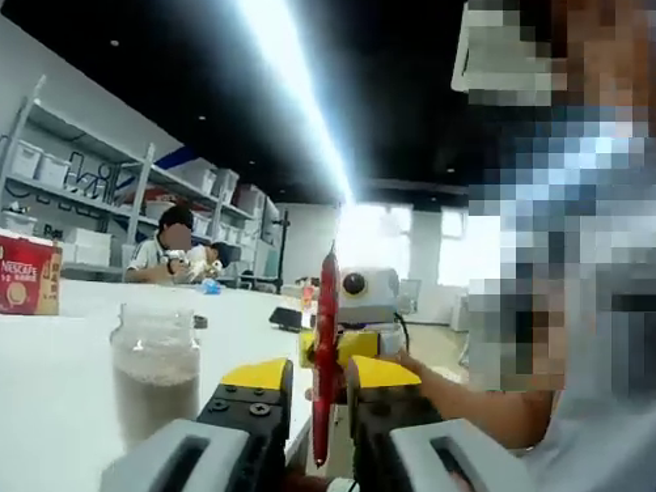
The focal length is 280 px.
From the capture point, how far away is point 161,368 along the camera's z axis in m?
0.152

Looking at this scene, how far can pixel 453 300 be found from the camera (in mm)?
4673

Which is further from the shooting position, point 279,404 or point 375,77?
point 375,77

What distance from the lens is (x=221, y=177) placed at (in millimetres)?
3913

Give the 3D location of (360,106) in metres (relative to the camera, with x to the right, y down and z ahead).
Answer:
(0.364, -1.540, 2.781)

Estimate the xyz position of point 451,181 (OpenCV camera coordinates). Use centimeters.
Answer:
(206.3, -106.6, 422.4)

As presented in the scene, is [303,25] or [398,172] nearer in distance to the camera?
[303,25]

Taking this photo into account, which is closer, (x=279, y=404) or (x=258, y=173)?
(x=279, y=404)

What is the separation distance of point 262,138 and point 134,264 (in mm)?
2787

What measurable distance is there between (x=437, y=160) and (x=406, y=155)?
0.485m

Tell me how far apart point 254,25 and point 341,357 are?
244.5 centimetres

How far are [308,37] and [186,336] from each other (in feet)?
8.098

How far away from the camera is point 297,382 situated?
0.478 meters

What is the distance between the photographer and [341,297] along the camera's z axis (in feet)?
0.921

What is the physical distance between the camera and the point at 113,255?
2288mm

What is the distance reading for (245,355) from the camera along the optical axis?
0.590m

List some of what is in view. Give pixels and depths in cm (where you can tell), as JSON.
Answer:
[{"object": "box", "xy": [18, 271]}, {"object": "table", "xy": [11, 399]}, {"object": "jar", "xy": [156, 367], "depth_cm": 15.0}]

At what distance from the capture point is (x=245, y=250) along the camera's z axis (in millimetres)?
4783
